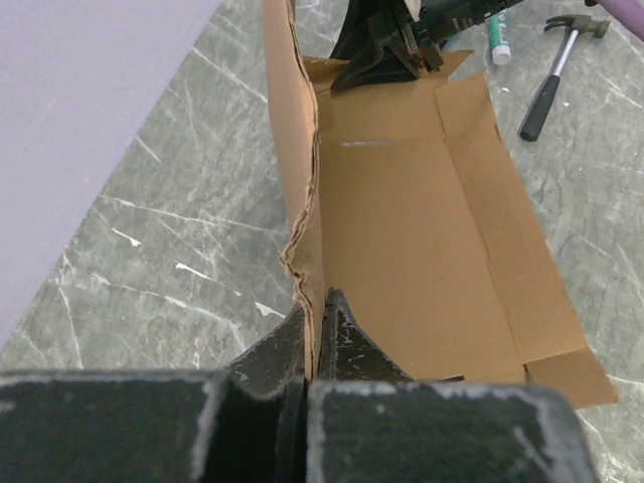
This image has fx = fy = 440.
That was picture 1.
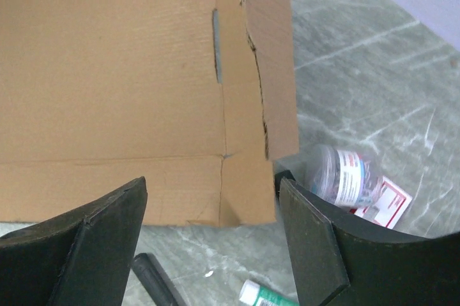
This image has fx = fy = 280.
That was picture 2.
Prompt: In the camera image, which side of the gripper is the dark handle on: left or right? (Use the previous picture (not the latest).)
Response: right

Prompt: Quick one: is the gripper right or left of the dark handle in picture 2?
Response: right

